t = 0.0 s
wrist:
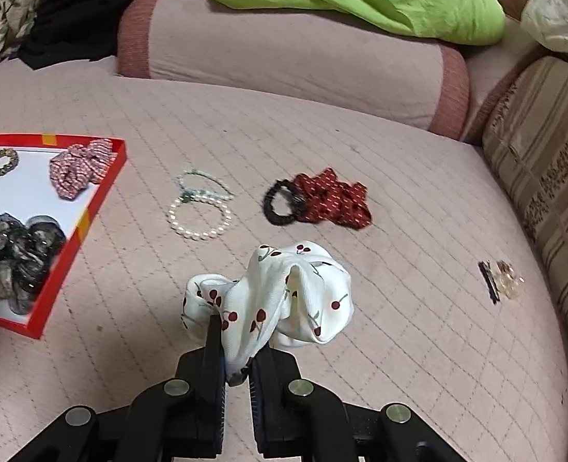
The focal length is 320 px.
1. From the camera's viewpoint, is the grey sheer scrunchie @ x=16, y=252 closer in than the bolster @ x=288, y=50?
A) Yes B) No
A
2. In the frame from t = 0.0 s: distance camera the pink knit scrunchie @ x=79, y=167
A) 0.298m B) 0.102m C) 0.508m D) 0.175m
A
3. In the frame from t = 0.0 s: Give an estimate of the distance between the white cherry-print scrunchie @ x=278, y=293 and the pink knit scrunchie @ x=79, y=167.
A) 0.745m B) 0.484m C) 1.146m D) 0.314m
D
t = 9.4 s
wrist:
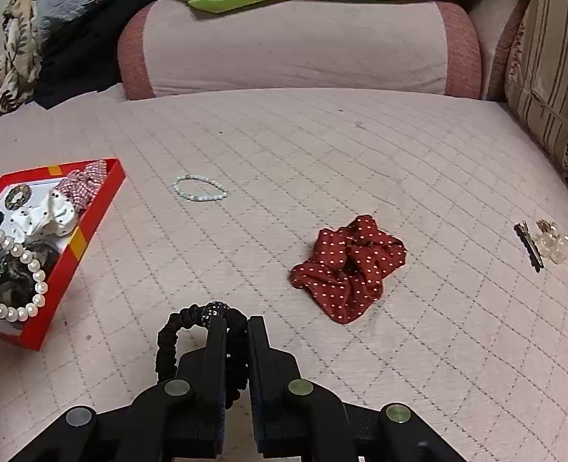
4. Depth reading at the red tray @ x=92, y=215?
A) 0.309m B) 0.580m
A
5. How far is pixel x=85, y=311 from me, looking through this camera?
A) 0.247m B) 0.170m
A
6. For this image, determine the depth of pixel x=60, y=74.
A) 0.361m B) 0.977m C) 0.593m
C
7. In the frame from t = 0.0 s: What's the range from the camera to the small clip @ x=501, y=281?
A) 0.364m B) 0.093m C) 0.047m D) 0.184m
A
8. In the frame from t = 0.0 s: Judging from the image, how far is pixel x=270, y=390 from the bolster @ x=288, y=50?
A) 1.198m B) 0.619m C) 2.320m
B
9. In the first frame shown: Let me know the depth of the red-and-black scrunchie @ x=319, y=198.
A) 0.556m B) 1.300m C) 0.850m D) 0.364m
D
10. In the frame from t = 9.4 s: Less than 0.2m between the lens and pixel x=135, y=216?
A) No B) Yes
A
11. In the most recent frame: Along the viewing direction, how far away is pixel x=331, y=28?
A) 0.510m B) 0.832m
A
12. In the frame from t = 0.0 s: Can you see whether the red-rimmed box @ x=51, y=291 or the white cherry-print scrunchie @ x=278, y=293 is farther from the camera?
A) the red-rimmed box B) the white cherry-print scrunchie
A
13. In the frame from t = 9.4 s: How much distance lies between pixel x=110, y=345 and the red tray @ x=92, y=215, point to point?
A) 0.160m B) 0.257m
A
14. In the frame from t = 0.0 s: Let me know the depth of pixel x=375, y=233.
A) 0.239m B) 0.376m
B
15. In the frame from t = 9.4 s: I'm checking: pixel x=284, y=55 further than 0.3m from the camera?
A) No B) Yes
B
